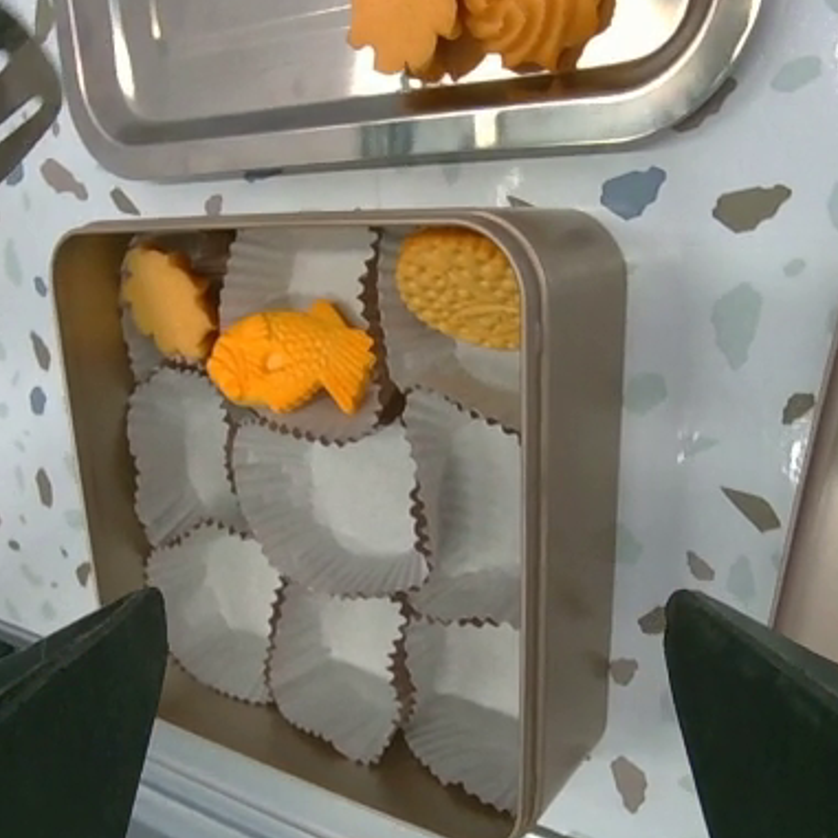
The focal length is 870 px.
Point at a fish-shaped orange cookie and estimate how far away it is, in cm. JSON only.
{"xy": [284, 355], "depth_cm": 28.6}
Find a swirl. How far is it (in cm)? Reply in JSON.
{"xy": [528, 9], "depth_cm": 22.5}
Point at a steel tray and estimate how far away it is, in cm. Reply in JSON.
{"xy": [201, 69], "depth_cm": 30.7}
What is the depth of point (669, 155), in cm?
22.9
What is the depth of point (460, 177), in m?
0.264
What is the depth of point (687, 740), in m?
0.137
